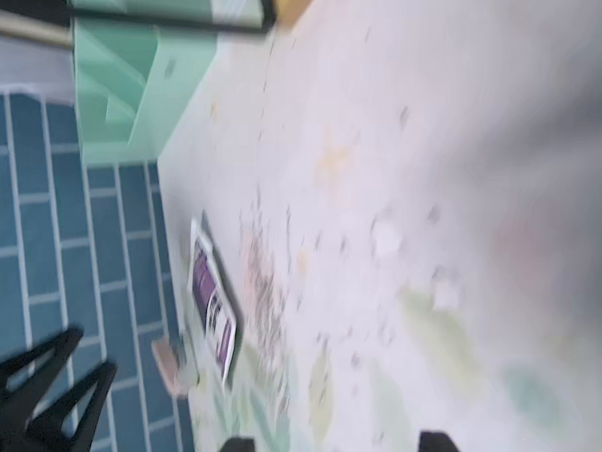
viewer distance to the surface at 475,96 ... 13.3 cm
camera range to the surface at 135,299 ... 66.2 cm
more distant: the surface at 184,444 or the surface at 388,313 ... the surface at 184,444
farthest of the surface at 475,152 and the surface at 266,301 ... the surface at 266,301
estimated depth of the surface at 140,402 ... 65.2 cm
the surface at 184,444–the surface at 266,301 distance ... 45.7 cm
